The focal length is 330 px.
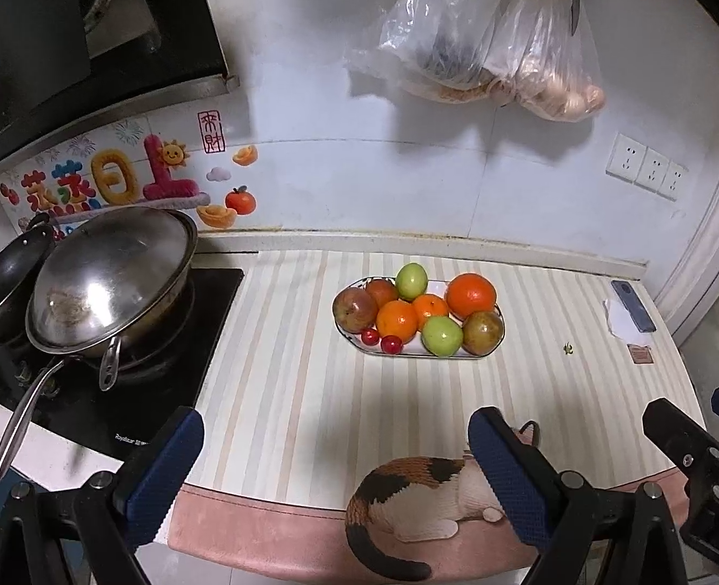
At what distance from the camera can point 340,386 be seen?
457mm

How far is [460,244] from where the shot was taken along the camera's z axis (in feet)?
2.106

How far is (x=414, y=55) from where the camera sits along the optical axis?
0.293 m

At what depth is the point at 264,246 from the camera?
65.5cm

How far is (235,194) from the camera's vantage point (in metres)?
0.583

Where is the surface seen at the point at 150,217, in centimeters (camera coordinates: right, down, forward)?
(-33.4, -12.6, 44.8)

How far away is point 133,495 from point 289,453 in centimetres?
36.1

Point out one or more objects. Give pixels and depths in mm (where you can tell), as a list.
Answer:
- lidded wok (116, 282): 351 mm
- stove (116, 379)
- dark pan (2, 293)

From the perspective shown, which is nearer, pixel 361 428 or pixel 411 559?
pixel 411 559

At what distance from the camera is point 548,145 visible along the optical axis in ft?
1.568

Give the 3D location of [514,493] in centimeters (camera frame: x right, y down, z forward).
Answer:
(4.7, 5.7, 7.6)

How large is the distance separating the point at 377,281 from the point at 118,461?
49.2cm

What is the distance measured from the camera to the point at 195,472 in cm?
34.8

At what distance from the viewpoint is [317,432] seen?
40.6 centimetres

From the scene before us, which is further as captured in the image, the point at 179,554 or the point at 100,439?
the point at 179,554

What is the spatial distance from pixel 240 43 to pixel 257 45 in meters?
0.027

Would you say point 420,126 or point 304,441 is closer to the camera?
point 304,441

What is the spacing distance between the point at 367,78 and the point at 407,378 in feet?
1.491
